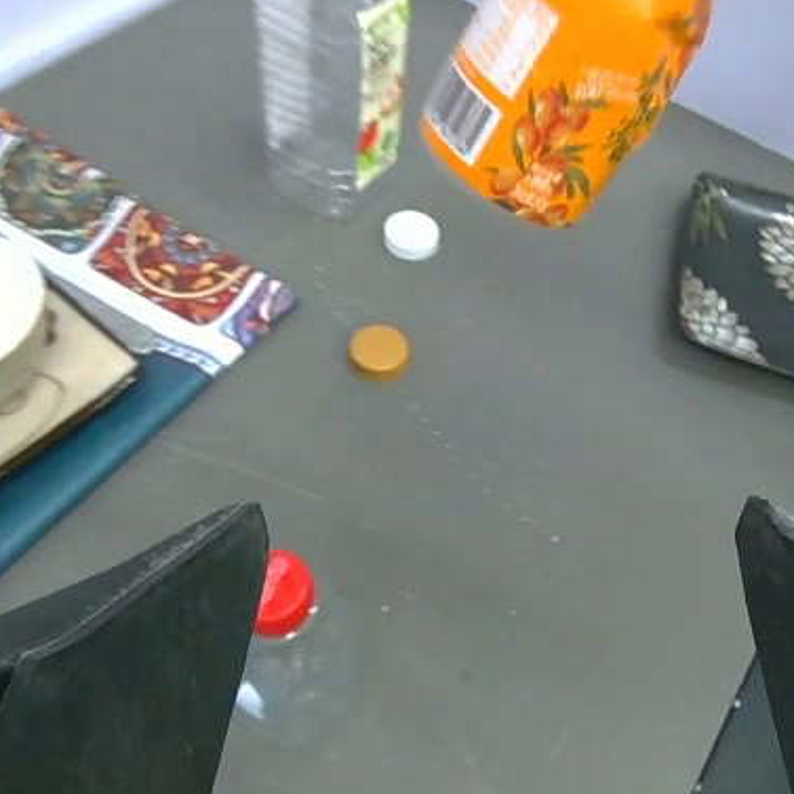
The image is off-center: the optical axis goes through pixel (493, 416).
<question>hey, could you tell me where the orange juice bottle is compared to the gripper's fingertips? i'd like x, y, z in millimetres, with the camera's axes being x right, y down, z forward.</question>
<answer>(22, -120, 74)</answer>
